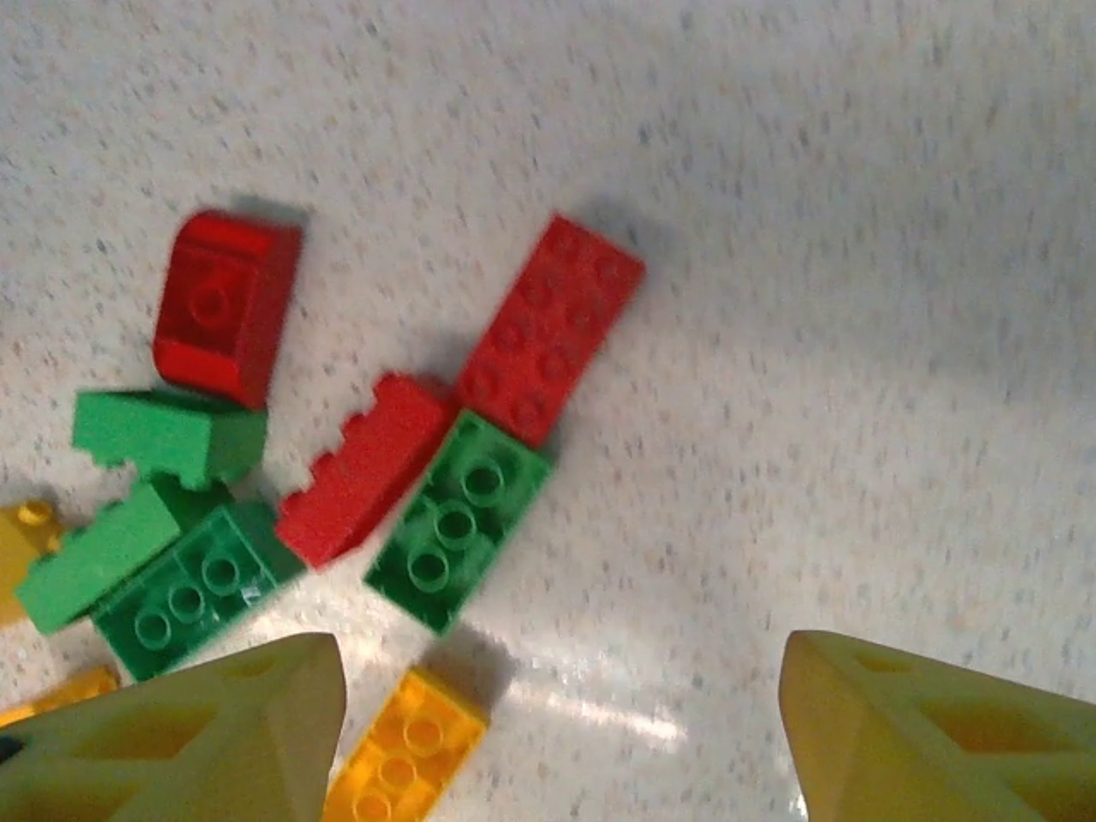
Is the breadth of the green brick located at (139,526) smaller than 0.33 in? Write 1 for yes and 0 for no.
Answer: 0
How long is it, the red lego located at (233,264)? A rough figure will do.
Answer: ~2 in.
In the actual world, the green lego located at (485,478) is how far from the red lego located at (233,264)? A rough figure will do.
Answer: ~4 in.
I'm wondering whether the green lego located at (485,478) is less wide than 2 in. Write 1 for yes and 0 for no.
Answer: 1
